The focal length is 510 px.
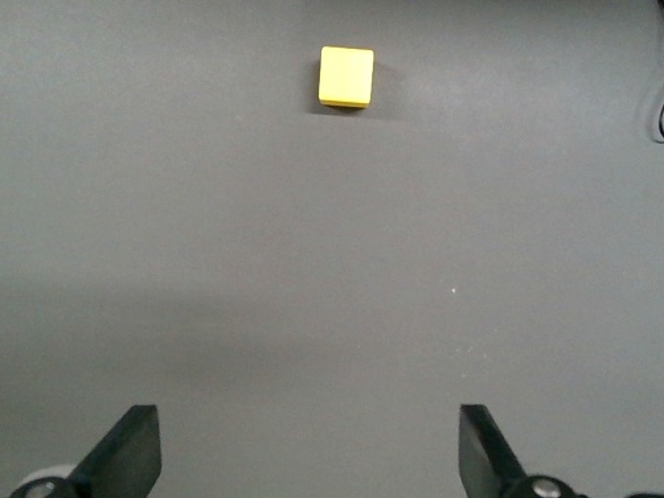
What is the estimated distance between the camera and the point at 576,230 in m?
0.558

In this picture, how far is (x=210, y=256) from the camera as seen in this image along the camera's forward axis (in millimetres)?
574

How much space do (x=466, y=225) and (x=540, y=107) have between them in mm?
145

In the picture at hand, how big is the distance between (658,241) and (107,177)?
610 millimetres

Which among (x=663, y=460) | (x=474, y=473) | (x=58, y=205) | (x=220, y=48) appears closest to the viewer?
(x=474, y=473)

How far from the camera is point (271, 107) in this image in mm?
543

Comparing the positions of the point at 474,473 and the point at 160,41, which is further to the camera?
the point at 160,41

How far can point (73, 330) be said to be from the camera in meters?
0.594

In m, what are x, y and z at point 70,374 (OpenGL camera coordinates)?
(-0.309, -0.149, -0.603)

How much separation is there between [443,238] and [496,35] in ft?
0.719

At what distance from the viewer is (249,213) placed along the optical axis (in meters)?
0.564

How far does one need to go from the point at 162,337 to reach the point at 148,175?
18.7 centimetres

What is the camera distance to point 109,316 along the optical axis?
0.589 m

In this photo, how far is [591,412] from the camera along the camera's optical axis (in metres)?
0.596

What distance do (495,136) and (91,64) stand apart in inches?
17.19

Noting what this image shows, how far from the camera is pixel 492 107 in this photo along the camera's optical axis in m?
0.537

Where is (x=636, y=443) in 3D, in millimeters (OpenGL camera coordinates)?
(360, -230, -602)

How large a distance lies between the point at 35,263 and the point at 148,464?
1.712ft

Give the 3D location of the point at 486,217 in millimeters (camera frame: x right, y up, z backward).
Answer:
(168, 35, -558)

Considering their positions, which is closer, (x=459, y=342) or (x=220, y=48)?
(x=220, y=48)

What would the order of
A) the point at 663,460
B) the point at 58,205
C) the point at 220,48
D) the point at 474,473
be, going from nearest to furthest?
the point at 474,473 < the point at 220,48 < the point at 58,205 < the point at 663,460

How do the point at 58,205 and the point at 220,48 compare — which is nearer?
the point at 220,48

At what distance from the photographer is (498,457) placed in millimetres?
119
